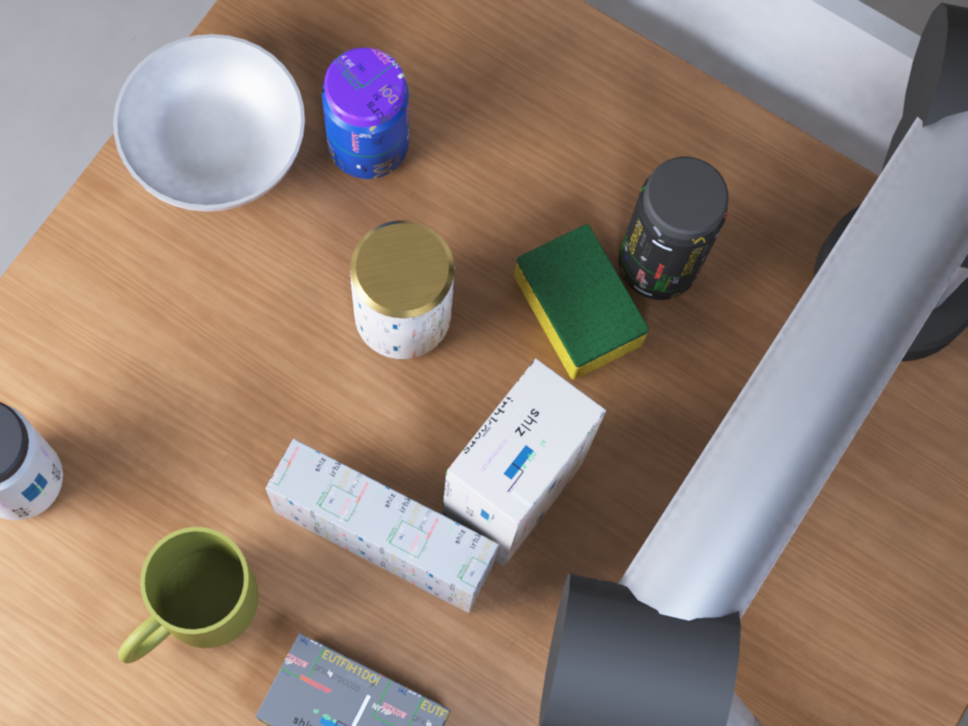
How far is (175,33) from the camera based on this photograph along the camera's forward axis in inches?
85.64

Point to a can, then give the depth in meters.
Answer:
(402, 289), 1.175 meters

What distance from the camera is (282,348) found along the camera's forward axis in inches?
50.12

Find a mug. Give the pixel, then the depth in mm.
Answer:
[194, 593], 1213 mm

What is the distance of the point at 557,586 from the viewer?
4.037 ft

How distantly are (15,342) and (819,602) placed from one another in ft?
2.09

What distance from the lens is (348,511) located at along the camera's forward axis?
3.779ft

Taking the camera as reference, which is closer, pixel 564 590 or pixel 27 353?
pixel 564 590

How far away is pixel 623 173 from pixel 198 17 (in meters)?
1.03

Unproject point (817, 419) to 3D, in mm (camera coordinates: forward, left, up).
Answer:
(1014, -203, -34)

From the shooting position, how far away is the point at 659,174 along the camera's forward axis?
3.842ft

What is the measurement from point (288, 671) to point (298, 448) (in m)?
0.15

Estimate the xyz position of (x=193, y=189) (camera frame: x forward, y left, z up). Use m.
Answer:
(1.298, 0.227, 0.135)

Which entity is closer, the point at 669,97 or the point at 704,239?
the point at 704,239

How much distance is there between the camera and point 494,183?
131.9 cm

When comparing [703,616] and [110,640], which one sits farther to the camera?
[110,640]

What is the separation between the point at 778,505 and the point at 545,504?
0.736 feet

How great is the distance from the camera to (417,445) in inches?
49.45

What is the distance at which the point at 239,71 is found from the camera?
1.32 metres
